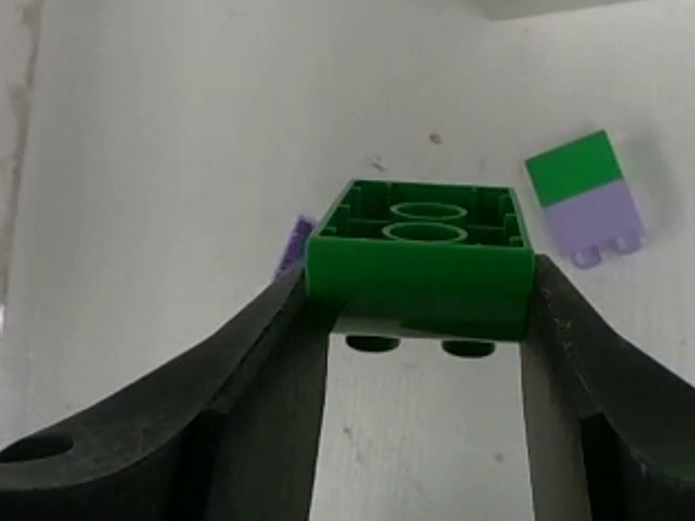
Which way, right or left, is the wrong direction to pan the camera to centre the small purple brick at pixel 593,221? left
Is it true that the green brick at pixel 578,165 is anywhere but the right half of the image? no
